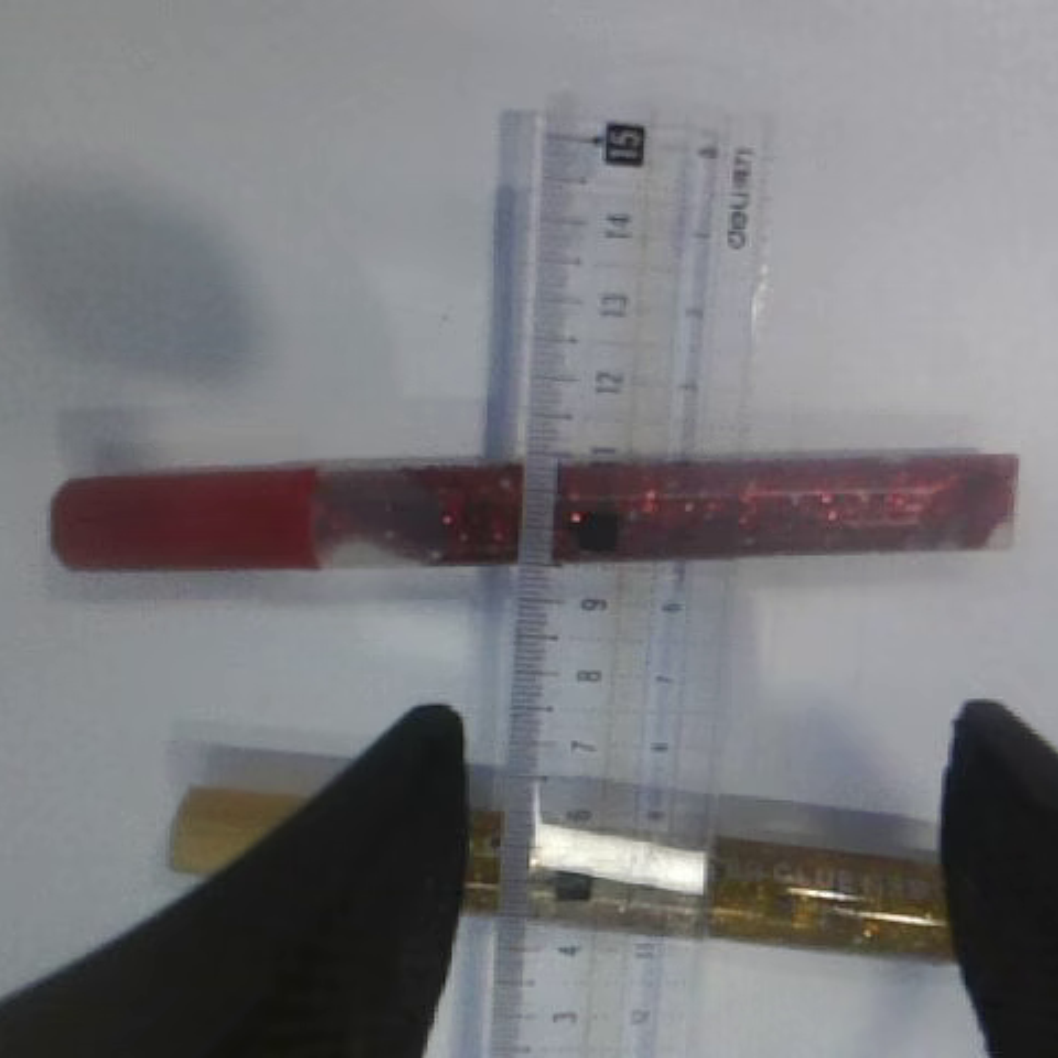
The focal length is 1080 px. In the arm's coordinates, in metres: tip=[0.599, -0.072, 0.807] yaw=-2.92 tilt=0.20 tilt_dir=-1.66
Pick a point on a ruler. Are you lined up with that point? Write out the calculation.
Ruler: at (633, 252)
Spot straight below the gripper: (686, 655)
Error right in the image ≈ -0.007 m
Error up in the image ≈ 0.058 m
Image right, in the arm's axes = (cos(yaw), sin(yaw)) = (cos(-2.92), sin(-2.92)) = (-0.976, -0.220)
Image up, in the arm's axes = (-sin(yaw), cos(yaw)) = (0.220, -0.976)
Move = error right · image right + error up · image up = -0.007 · (-0.976, -0.220) + 0.058 · (0.220, -0.976) = (0.020, -0.055) m
Goal = tip + move = (0.599, -0.072) + (0.020, -0.055) = (0.619, -0.127) m
Distance to move = √(0.020² + (-0.055)²) = 0.059 m
Lined up (within 0.02 m)? 0.059 ≥ 0.02, so no
